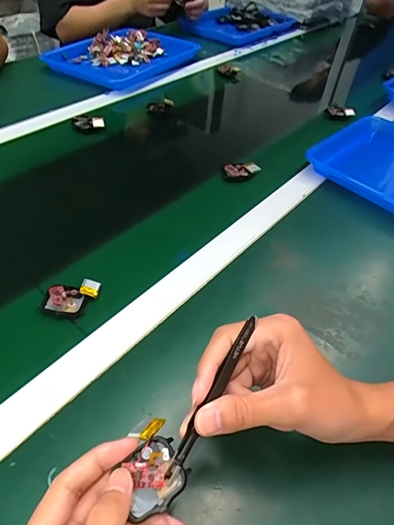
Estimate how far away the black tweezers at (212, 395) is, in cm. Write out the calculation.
Opposite edges: (256, 318), (166, 477)
Actual size across the view ≈ 12.2 cm
Size in the image = √((256 − 166)² + (477 − 318)²) = 183 px
Focal length ≈ 370 px
Distance = focal length × actual size / size in the image = 370 × 12.2 / 183 = 24.7 cm
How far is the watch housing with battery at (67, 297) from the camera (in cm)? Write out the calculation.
Opposite edges: (40, 306), (99, 293)
Actual size across the view ≈ 6.5 cm
Size in the image = √((99 − 40)² + (306 − 293)²) = 60 px
Distance = focal length × actual size / size in the image = 370 × 6.5 / 60 = 40.1 cm
